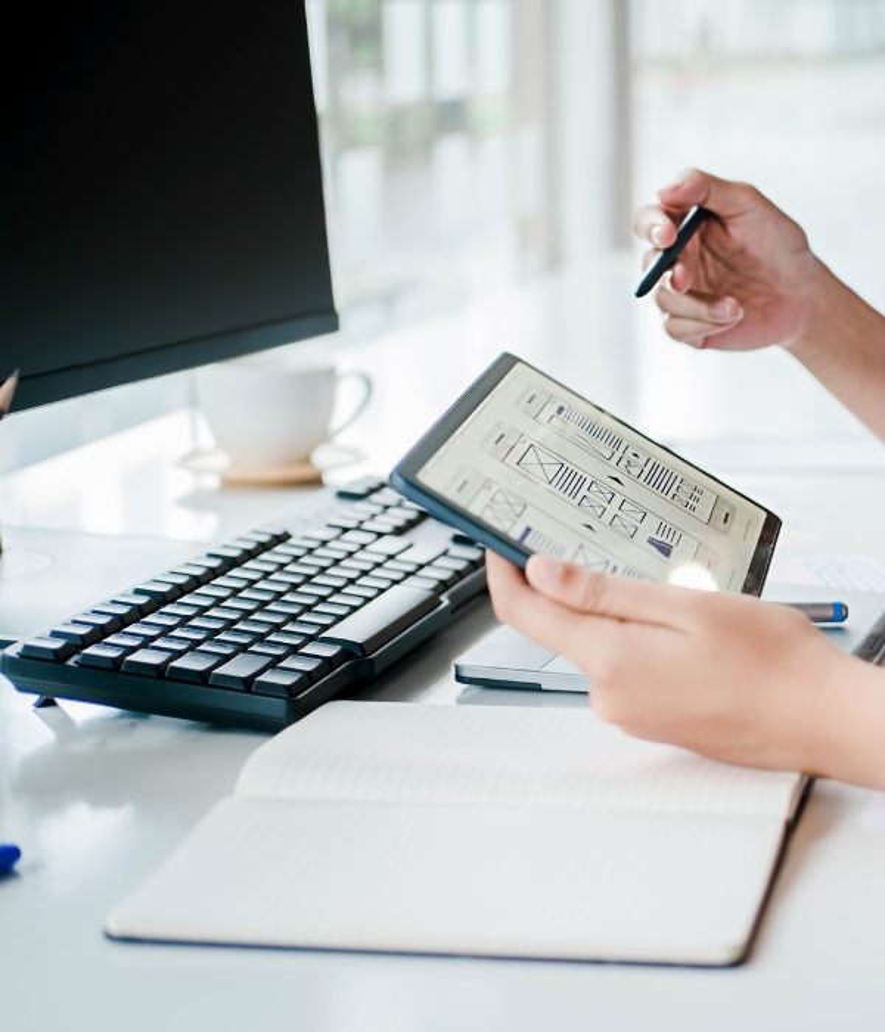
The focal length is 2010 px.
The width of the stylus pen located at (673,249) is 8 mm.
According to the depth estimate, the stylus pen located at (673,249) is 1120 mm from the camera.
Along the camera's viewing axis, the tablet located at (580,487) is 822 mm out.
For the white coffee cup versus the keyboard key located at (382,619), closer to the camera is the keyboard key.
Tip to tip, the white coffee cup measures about 104 mm.
